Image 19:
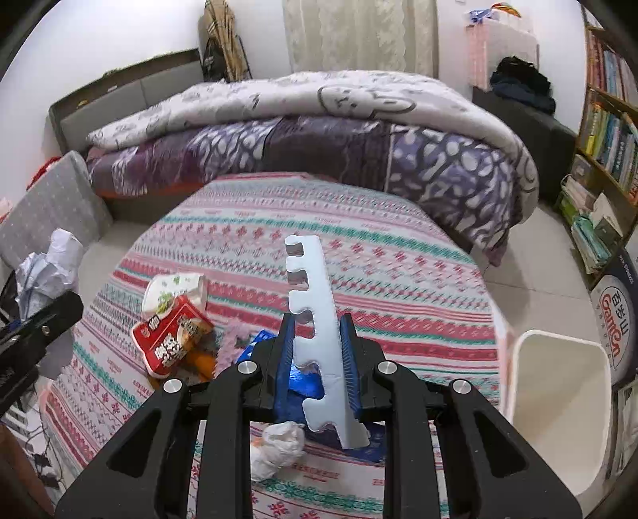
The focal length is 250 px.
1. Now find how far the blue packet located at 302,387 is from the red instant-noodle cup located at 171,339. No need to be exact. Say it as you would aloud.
Fourteen centimetres.
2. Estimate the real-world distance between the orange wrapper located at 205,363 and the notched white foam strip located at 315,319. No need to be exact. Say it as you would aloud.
Seventeen centimetres.
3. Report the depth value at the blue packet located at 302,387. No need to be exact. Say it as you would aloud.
Seventeen centimetres.
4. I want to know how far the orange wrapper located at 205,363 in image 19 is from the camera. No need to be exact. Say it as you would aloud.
Twenty-two centimetres.
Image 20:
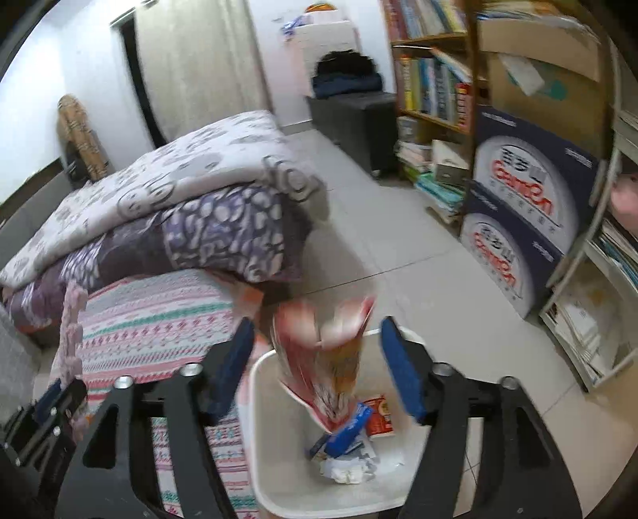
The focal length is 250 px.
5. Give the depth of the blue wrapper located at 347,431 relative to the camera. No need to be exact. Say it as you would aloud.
Thirty-six centimetres.
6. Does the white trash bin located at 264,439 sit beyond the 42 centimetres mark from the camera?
No.
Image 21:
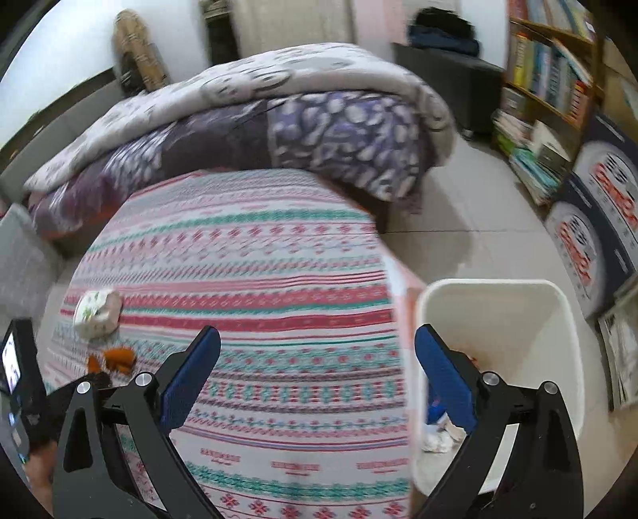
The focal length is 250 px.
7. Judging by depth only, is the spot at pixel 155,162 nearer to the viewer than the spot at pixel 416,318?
No.
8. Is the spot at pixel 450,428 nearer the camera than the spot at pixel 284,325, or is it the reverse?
The spot at pixel 284,325.
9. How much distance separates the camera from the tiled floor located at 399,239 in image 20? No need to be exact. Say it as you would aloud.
Eighty-two centimetres.
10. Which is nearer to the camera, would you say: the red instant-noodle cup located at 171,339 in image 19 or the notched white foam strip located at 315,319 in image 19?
The notched white foam strip.
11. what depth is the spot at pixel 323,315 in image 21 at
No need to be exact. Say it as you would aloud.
Twenty-three centimetres.
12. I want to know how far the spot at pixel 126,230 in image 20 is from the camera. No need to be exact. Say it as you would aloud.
Forty-nine centimetres.
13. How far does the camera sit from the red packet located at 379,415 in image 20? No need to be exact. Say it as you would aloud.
Forty centimetres.
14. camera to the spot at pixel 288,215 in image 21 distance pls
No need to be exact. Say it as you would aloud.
Thirty-two centimetres.
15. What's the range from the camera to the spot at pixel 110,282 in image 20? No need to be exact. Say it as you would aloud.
Forty-eight centimetres.
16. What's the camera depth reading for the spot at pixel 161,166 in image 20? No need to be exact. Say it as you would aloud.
Eighty-three centimetres.
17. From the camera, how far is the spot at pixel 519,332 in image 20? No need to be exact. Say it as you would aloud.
Forty-eight centimetres.
